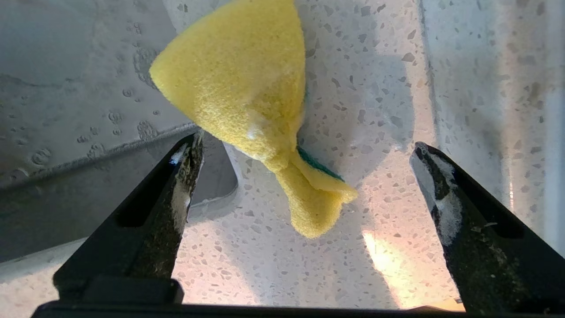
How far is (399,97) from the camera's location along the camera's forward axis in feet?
0.43

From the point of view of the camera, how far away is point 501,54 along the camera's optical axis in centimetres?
8.7

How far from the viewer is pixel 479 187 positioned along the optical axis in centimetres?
8.8

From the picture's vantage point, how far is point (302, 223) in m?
0.12

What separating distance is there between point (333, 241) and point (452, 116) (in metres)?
0.09

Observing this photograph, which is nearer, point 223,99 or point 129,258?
point 129,258

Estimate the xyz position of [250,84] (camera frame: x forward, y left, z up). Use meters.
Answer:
(0.096, 0.011, 0.026)

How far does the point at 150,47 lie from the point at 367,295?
0.34 meters

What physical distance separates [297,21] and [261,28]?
0.043 ft

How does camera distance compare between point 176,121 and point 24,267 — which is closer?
point 24,267

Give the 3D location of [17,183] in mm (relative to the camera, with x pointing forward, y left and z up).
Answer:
(368, 348, -31)

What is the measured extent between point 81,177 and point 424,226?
15.46 inches

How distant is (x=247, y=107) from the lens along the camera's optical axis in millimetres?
97

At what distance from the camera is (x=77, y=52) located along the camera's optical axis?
0.33 metres

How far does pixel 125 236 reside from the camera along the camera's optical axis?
71 millimetres

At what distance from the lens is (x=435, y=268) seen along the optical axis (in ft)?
0.55

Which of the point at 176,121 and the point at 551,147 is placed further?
the point at 176,121

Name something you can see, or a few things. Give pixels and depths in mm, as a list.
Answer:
- yellow sponge (247, 84): 96 mm
